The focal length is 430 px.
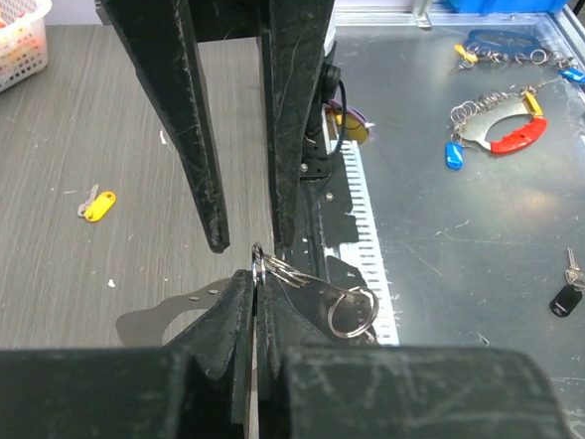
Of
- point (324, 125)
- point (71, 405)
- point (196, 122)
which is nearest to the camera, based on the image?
point (71, 405)

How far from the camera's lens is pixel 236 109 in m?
0.654

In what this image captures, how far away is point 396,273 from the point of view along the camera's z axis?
51.6cm

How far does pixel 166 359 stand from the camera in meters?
0.034

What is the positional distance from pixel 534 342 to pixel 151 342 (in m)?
0.415

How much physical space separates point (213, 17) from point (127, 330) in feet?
1.294

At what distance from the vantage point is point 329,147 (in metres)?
0.618

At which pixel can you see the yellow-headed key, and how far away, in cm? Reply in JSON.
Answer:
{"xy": [99, 207], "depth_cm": 53.2}

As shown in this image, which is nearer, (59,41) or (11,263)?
(11,263)

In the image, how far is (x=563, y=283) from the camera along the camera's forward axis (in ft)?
1.725

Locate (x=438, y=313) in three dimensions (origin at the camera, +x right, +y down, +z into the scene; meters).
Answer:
(0.163, 0.106, 0.492)

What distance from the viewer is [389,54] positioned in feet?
2.475

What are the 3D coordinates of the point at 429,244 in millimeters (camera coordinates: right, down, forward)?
(168, 32, 542)

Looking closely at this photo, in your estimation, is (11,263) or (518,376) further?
(11,263)

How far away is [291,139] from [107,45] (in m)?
0.734

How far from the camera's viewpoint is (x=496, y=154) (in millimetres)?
637

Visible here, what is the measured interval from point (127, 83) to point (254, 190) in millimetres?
294

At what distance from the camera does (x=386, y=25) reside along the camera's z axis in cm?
80.5
